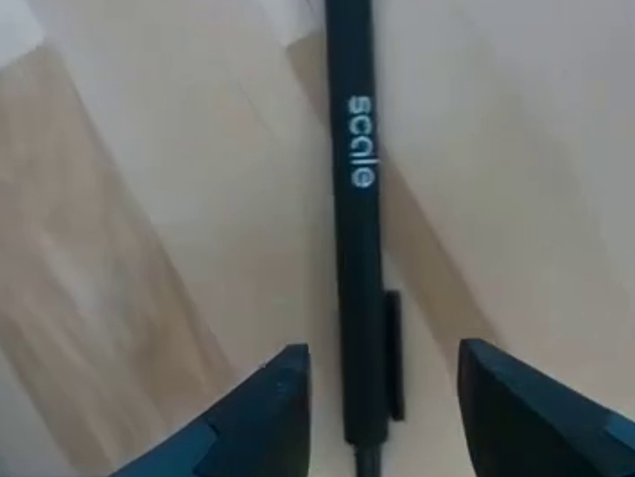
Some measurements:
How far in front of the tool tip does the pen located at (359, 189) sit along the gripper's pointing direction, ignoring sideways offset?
2.5 centimetres
